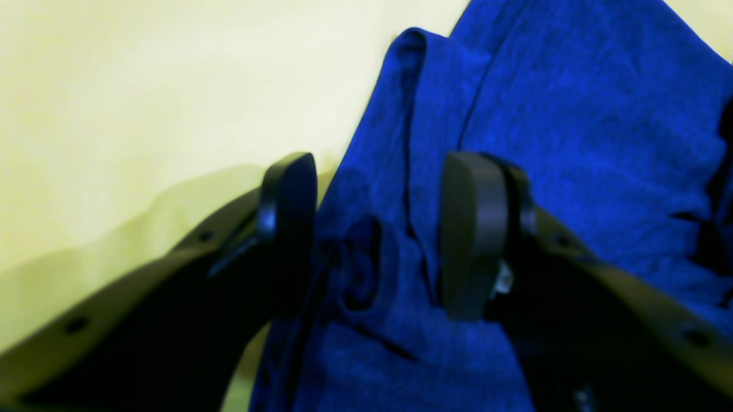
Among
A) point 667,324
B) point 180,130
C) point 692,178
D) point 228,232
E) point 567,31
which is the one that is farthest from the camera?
point 692,178

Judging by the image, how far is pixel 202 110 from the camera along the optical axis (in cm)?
12.9

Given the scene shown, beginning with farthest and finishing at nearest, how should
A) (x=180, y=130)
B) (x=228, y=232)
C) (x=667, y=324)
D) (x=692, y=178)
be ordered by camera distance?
(x=692, y=178) → (x=180, y=130) → (x=228, y=232) → (x=667, y=324)

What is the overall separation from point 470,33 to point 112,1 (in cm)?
12.5

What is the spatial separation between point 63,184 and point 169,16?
5.9 centimetres

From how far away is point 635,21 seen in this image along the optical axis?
0.192 metres

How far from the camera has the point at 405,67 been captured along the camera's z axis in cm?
14.8

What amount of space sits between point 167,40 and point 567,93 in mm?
171

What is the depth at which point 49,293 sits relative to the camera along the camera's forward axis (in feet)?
0.401

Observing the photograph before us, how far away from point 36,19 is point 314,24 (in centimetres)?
7.8

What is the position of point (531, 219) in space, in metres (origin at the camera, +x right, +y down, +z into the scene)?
(0.036, 0.003, 0.082)

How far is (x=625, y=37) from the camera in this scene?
192mm

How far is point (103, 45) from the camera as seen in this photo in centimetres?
11.7

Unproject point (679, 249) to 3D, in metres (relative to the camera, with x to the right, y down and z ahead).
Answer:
(0.209, 0.029, 0.243)

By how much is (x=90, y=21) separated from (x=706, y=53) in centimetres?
30.7

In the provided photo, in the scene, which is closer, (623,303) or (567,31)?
(623,303)

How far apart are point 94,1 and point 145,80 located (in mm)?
24

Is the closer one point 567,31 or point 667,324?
point 667,324

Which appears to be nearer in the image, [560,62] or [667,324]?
[667,324]

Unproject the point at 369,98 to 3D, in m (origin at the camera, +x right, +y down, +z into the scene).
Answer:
(0.002, -0.042, 0.150)

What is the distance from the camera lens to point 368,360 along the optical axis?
0.150 meters

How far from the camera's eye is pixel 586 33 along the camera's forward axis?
181 millimetres

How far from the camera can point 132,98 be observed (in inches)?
4.78
